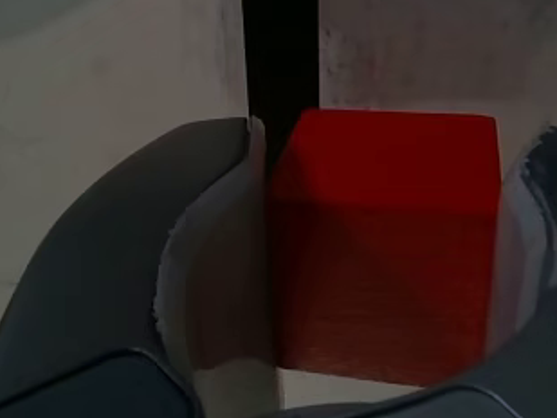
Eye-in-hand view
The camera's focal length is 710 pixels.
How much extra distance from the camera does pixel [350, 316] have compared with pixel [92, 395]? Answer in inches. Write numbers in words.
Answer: Two inches.
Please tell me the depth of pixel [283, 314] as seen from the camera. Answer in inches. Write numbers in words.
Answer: Five inches.
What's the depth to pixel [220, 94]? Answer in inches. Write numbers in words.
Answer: Seven inches.
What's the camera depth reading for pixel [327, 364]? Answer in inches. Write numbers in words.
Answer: Five inches.
